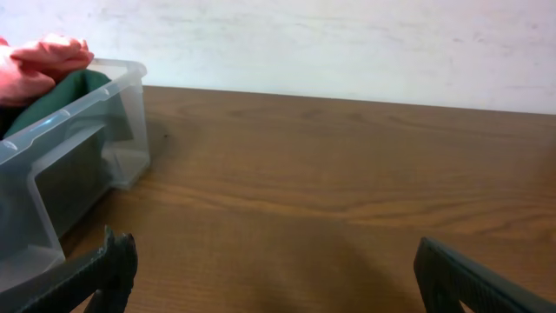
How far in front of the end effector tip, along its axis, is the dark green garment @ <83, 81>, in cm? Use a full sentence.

Moving straight along its axis, the tool tip reaches the level of the dark green garment @ <83, 81> after 23.9 centimetres.

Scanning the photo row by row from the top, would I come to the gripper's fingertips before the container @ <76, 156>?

No.

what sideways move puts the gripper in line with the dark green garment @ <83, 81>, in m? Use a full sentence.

To line the gripper up with the dark green garment @ <83, 81>, it needs to move 0.212 metres left.

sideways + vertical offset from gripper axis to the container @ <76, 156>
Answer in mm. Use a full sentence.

The sideways and vertical offset from the gripper's axis to the container @ <76, 156> is 197 millimetres left and 44 millimetres down.

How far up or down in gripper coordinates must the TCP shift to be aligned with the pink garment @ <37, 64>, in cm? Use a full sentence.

The gripper's vertical error to the pink garment @ <37, 64>, expressed in its own frame, is 3.8 centimetres up.

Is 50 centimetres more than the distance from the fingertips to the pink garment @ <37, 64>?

yes

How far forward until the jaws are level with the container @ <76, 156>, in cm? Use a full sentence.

For the fingertips to be even with the container @ <76, 156>, the arm must advance 17.6 centimetres.

